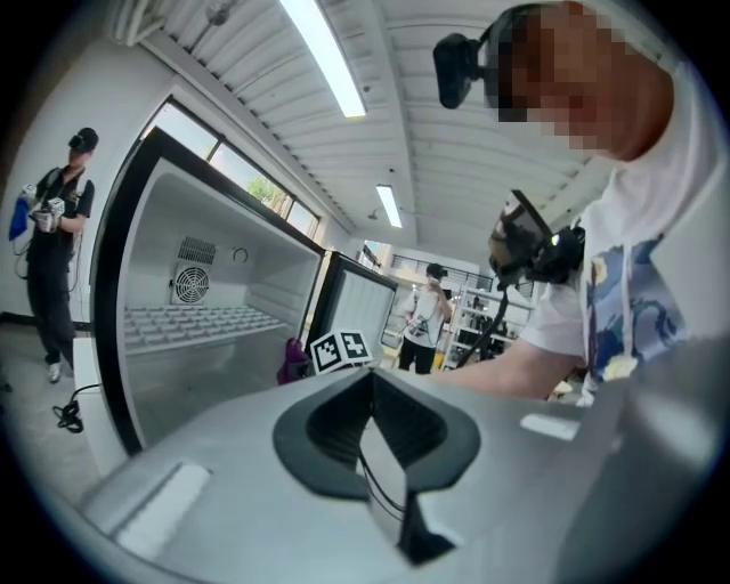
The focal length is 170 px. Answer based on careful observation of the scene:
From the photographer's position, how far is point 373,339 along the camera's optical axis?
2.105 ft

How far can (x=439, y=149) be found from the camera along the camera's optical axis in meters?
1.452

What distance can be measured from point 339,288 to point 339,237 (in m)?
3.859

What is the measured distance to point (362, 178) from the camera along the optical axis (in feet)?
7.840

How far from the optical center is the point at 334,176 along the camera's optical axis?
97.93 inches

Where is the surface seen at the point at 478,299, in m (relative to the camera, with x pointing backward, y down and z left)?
(-3.434, 0.330, -2.494)

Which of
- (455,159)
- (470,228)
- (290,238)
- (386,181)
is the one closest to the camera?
(290,238)

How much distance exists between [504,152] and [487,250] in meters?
2.507

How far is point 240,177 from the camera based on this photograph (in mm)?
1891

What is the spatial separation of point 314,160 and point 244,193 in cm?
273.3

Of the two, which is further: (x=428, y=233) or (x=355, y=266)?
(x=428, y=233)

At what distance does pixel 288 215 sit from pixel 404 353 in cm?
298.9

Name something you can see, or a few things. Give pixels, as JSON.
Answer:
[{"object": "white ribbed ceiling", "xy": [262, 103]}]

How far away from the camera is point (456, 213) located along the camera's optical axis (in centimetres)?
250.3

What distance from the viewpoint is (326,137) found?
1.673 metres

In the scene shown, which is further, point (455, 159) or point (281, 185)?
point (281, 185)

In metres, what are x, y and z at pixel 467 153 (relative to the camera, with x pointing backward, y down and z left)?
(-1.357, -1.352, -1.029)

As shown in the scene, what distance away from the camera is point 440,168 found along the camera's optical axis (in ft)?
5.610
